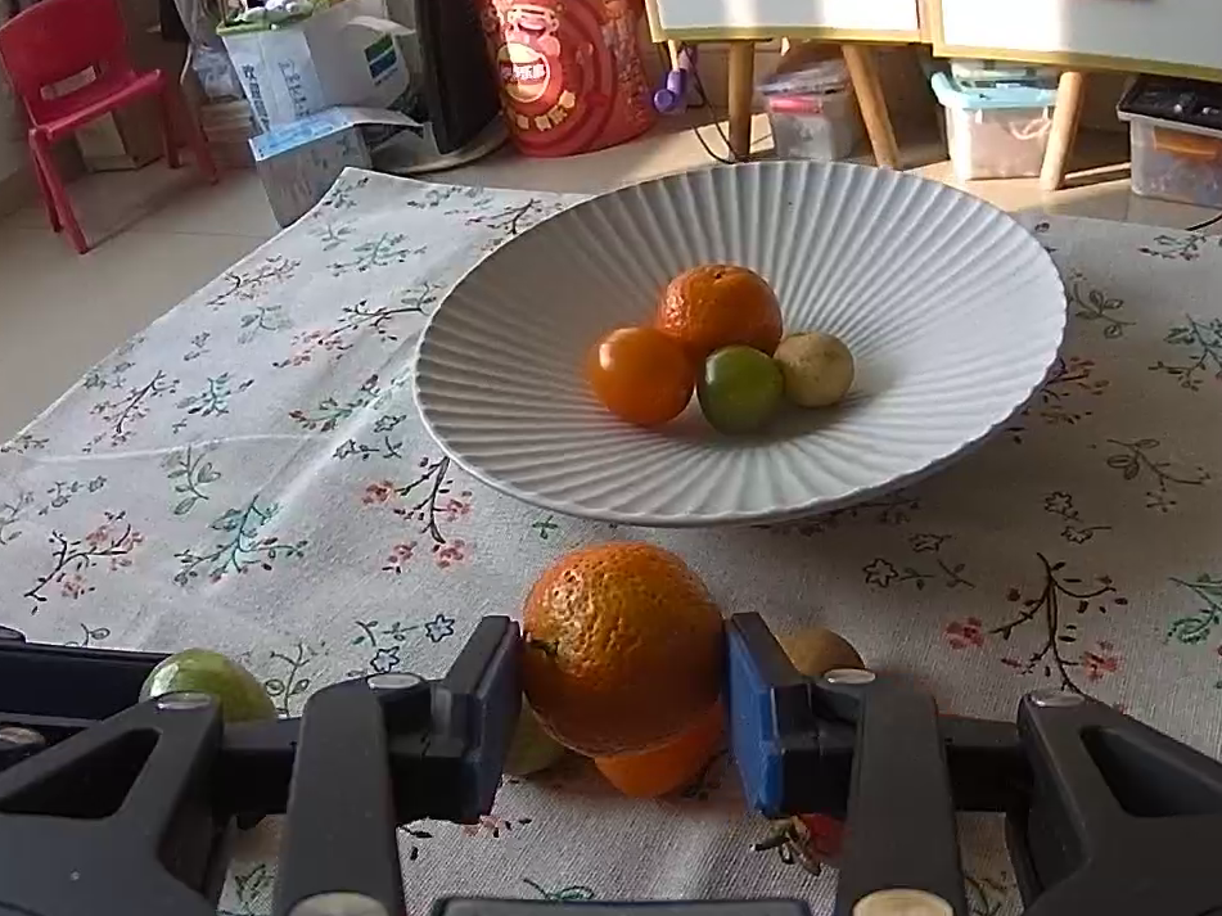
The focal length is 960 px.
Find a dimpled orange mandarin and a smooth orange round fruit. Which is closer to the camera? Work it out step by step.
Dimpled orange mandarin: at (622, 649), depth ≈ 13.6 cm
Smooth orange round fruit: at (640, 373), depth ≈ 29.8 cm
Comparison: 13.6 < 29.8
Answer: dimpled orange mandarin
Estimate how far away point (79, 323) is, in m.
1.366
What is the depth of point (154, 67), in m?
1.836
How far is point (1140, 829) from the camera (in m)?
0.060
